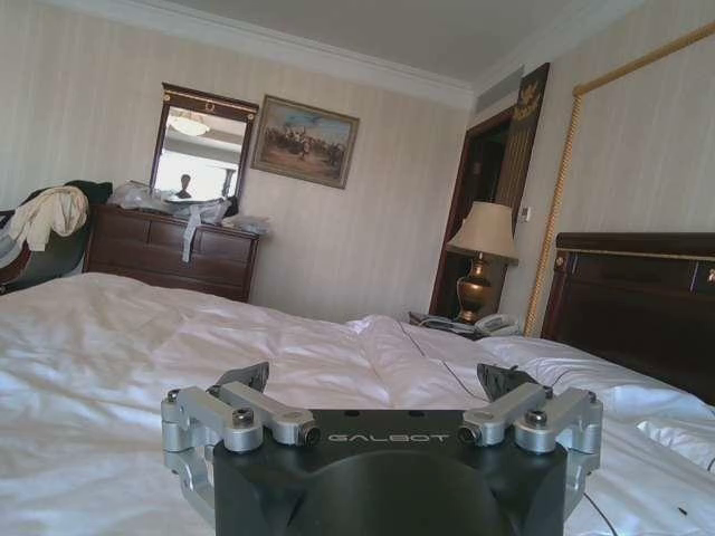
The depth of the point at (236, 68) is 11.7 feet.
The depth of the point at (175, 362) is 3.1 feet.
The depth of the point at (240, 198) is 12.0 feet.
